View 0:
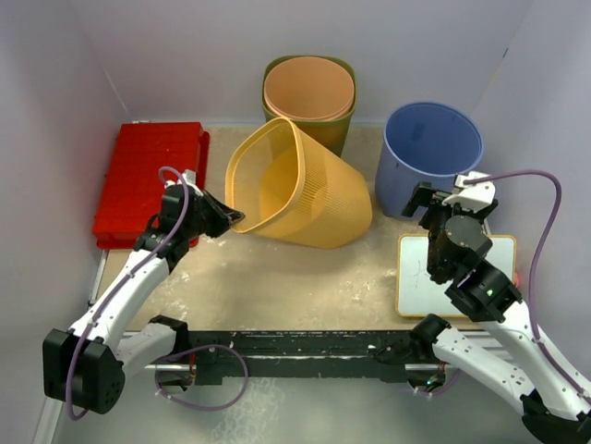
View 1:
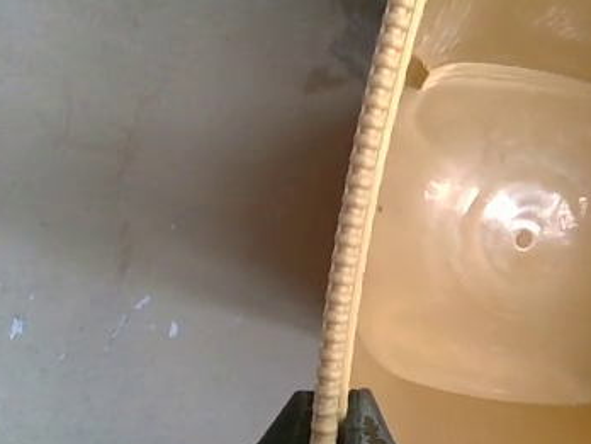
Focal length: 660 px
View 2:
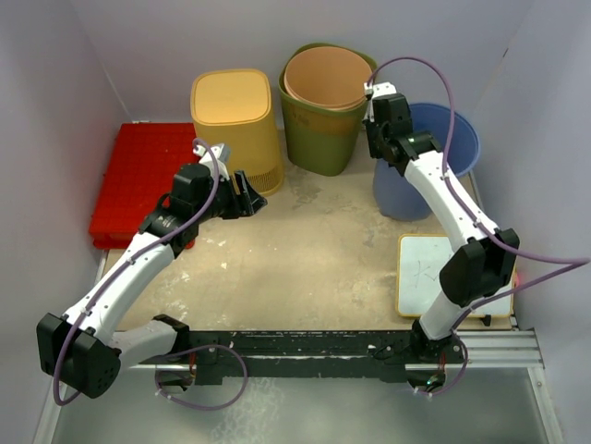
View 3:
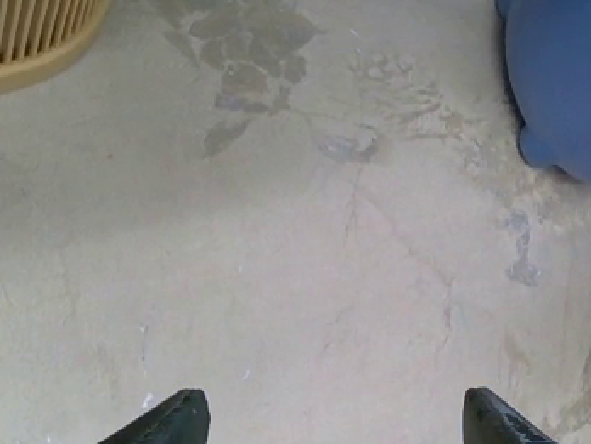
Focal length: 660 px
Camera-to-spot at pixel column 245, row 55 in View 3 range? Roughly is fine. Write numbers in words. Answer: sixteen inches
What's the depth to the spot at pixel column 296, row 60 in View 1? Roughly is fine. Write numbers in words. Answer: fourteen inches
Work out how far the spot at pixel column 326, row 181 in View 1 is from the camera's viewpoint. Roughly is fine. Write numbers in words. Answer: fifteen inches
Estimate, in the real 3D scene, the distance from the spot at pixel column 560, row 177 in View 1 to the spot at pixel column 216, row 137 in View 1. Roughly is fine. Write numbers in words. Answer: six inches
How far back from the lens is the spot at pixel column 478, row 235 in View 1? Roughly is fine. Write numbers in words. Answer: twelve inches
